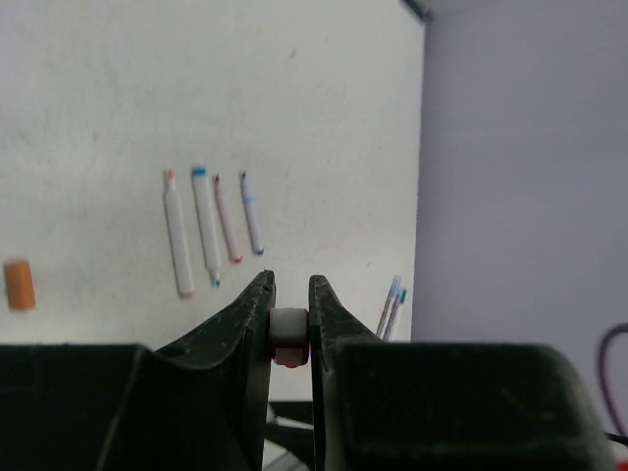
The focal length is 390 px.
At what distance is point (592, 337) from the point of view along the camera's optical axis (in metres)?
0.646

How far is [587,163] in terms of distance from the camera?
64.0cm

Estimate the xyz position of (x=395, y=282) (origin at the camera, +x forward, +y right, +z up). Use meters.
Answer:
(0.691, 0.160, -0.077)

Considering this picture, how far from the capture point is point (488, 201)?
0.731 meters

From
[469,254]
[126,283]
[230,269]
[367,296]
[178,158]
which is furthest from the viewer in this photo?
[469,254]

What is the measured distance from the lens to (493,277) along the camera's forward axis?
0.732 meters

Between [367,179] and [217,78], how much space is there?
296 millimetres

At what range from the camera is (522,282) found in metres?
0.704

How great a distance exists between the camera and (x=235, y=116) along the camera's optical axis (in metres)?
0.368

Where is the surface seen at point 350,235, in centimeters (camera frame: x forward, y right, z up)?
(55.7, 6.3, 0.6)

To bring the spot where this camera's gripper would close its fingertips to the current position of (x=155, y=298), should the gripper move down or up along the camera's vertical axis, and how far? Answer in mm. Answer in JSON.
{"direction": "down", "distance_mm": 33}

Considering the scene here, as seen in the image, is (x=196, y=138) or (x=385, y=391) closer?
(x=385, y=391)

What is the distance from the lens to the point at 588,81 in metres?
0.634

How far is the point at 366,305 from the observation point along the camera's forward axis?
0.617 meters

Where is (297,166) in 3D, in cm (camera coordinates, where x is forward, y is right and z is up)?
(44.9, -1.0, 8.5)

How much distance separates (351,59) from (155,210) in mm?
353

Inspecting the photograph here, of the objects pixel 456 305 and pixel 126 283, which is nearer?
pixel 126 283

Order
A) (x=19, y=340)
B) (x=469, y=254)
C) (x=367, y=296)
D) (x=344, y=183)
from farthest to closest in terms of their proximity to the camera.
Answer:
(x=469, y=254), (x=367, y=296), (x=344, y=183), (x=19, y=340)

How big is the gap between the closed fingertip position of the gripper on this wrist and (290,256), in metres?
0.306

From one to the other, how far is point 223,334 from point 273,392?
1.307ft

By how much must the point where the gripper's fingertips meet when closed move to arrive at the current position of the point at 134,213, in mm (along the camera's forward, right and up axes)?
(149, -128, 37)

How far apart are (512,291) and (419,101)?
394mm

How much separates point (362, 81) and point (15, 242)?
46.1cm

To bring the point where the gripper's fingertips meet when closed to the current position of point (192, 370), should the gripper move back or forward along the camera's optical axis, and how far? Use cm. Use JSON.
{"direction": "back", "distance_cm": 10.6}

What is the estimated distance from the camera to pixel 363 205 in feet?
1.896

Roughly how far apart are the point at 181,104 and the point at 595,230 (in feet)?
2.218

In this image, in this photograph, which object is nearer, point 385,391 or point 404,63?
point 385,391
